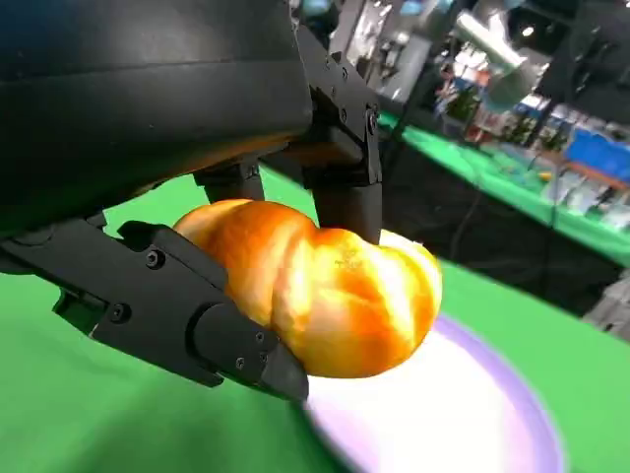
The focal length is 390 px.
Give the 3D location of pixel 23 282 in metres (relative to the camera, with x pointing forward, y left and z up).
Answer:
(0.253, 0.197, -0.029)

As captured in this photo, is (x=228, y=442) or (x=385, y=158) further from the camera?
(x=385, y=158)

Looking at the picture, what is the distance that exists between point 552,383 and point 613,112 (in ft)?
7.726

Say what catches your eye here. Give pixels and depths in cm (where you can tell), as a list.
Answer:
- plate (463, 415): 28.1 cm
- roll (330, 290)

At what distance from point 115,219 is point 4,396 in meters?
0.203

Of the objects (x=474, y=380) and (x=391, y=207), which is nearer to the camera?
(x=474, y=380)

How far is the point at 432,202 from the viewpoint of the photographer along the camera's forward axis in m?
0.957

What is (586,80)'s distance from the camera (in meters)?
2.161

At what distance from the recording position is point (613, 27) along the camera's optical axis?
6.716ft

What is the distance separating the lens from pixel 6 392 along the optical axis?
0.617ft

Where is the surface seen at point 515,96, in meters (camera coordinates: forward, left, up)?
(1.496, -0.758, 0.555)

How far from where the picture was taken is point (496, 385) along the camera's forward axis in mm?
316

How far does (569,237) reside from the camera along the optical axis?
89.2 cm

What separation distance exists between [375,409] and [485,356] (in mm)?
132

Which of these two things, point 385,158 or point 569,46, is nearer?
point 385,158

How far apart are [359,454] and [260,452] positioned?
58 millimetres

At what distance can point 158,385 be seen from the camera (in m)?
0.219

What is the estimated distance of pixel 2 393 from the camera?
187 millimetres
